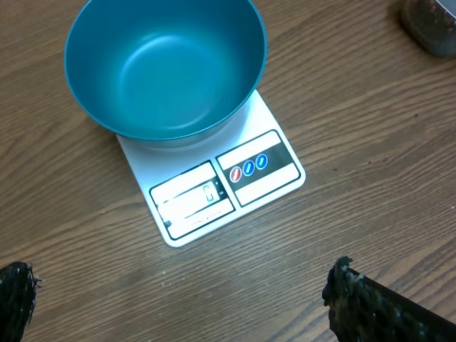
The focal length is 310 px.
### Give me the side offset to the bowl at <163, 66>, measured from the fingertips. In centimeters, please.
left 2.1 centimetres

### In its own camera frame, must the tool tip rise or drop to point straight at the bowl at <163, 66>?
up

### Distance the end effector must still advance to draw even with the bowl at <163, 66>? In centimeters, please.
roughly 26.1 centimetres

